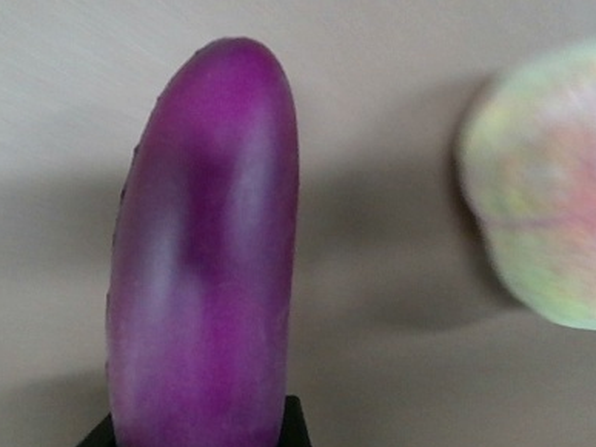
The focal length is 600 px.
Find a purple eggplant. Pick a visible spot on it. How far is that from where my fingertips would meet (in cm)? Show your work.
Where the fingertips would meet: at (206, 428), depth ≈ 16.4 cm
Purple eggplant: at (202, 245), depth ≈ 11.7 cm
Forward = object depth - fingertip depth = 11.7 - 16.4 = -4.7 cm
Right of the fingertips ≈ 0.2 cm
Down from the fingertips ≈ -5.4 cm
Total distance = √(forward² + right² + down²) = √((-4.7)² + 0.2² + (-5.4)²) = 7.2 cm
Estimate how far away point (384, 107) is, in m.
0.187
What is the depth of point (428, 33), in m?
0.187
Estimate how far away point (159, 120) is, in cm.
12.5
